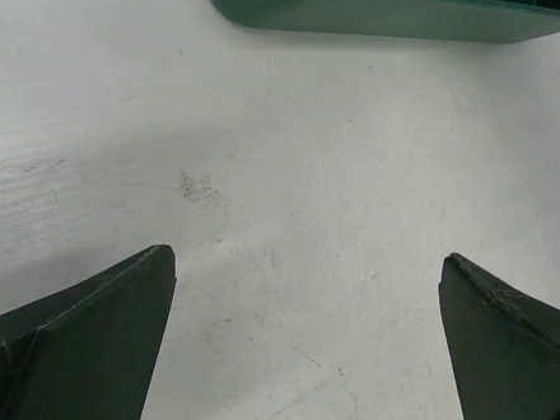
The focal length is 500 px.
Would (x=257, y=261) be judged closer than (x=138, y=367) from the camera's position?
No

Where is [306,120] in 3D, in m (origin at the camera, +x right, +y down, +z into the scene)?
(0.015, -0.051, 0.281)

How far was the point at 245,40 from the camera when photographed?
0.261 meters

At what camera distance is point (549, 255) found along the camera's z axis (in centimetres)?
42.5

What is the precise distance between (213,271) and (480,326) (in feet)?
0.522

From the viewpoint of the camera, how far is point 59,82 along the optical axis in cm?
21.2

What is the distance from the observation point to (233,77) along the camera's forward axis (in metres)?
0.257

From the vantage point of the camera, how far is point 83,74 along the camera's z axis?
217 mm

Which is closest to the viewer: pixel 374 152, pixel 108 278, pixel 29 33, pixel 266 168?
pixel 108 278

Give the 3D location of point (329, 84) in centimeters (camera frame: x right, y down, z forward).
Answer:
(2.9, -7.4, 29.1)

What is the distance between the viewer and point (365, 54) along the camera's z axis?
1.014ft

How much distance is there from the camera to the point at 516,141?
1.318 feet

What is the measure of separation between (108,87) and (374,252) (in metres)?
0.176

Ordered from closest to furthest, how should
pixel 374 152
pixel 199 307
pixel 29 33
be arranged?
pixel 29 33 → pixel 199 307 → pixel 374 152

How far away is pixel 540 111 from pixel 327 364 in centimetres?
30.6

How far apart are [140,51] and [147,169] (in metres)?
0.054

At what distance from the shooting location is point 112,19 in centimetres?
22.4

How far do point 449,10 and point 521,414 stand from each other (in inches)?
8.43

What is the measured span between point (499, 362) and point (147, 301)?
0.280ft

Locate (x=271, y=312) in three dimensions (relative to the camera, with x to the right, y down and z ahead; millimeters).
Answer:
(-4, 54, 265)

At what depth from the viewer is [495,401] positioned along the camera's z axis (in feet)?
0.319

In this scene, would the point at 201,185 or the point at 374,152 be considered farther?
the point at 374,152

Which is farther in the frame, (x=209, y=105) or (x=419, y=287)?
(x=419, y=287)
